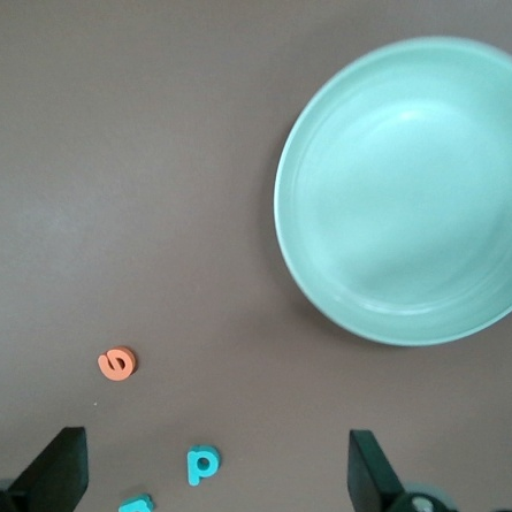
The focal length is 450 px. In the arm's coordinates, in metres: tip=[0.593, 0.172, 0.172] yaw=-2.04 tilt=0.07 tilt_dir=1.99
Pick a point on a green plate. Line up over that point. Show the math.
Green plate: pixel (426, 192)
Where the gripper would land: (245, 317)
Gap right in the image ≈ 0.130 m
Gap up in the image ≈ 0.092 m
Image right, in the arm's axes = (cos(yaw), sin(yaw)) = (cos(-2.04), sin(-2.04)) = (-0.452, -0.892)
Image up, in the arm's axes = (-sin(yaw), cos(yaw)) = (0.892, -0.452)
Move = gap right · image right + gap up · image up = 0.130 · (-0.452, -0.892) + 0.092 · (0.892, -0.452) = (0.023, -0.158) m
New position = tip + move = (0.593, 0.172) + (0.023, -0.158) = (0.616, 0.014) m
Distance to move = √(0.023² + (-0.158)²) = 0.160 m
Lined up already (within 0.02 m)? 0.160 ≥ 0.02, so no
